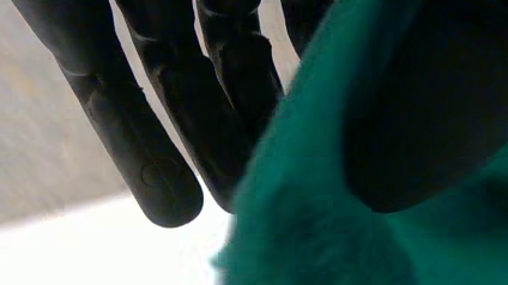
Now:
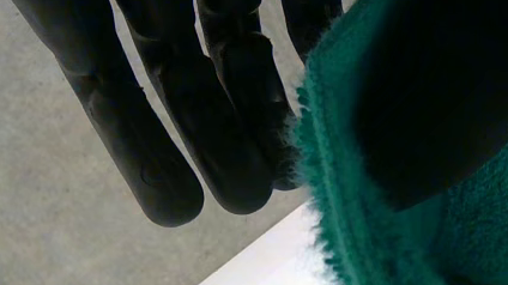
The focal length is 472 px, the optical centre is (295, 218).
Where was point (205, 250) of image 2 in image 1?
[92, 175]
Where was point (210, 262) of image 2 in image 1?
[92, 191]
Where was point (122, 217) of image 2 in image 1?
[1, 94]
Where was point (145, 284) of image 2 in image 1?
[2, 185]
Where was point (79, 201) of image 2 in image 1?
out of view
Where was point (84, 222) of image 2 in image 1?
out of view
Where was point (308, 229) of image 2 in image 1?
hidden
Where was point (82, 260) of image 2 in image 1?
out of view
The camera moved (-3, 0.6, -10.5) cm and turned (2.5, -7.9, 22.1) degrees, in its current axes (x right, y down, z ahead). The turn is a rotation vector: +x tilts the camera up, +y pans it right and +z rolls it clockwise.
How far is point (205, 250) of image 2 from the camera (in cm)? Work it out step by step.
Match in image 1: (92, 175)
Lens distortion: small
With the camera's turn undone = (92, 175) rotated by (-2.5, 7.9, -22.1) degrees = (166, 260)
Disparity in x = 166 - 205 = -39 px
Pixels from centre = 166 - 295 = -129 px
Depth = (focal length × move right - pixels from centre × move ahead) / disparity = (472 × (-3) - (-129) × (-10.5)) / (-39) = (-1416 - 1354.5) / (-39) = -2770.5 / (-39) = 71.0 cm
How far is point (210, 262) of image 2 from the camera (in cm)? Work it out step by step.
Match in image 1: (92, 191)
Lens distortion: small
With the camera's turn undone = (92, 191) rotated by (-2.5, 7.9, -22.1) degrees = (172, 275)
Disparity in x = 172 - 210 = -38 px
Pixels from centre = 172 - 295 = -123 px
Depth = (focal length × move right - pixels from centre × move ahead) / disparity = (472 × (-3) - (-123) × (-10.5)) / (-38) = (-1416 - 1291.5) / (-38) = -2707.5 / (-38) = 71.2 cm
